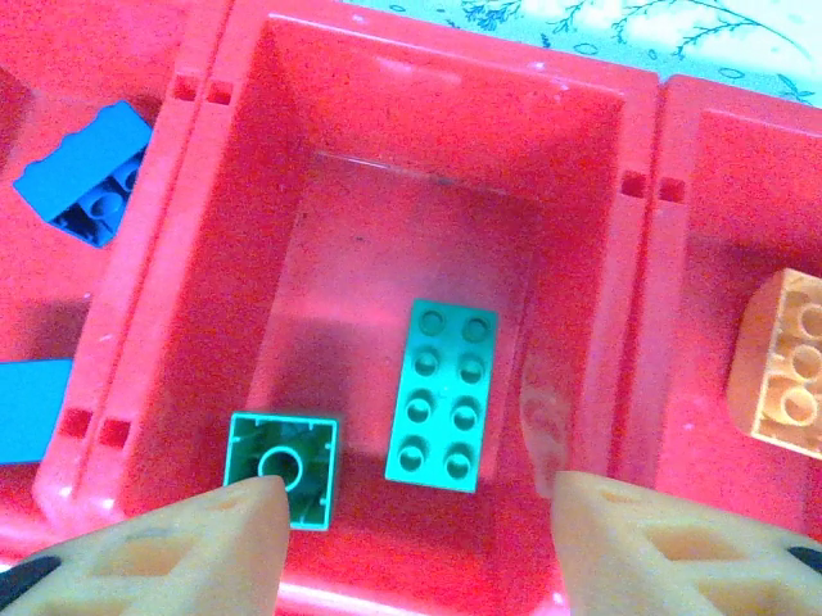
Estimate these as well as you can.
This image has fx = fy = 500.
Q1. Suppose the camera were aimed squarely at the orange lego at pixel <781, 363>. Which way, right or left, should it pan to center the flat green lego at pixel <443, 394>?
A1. left

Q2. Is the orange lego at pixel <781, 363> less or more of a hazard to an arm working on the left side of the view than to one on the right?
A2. less

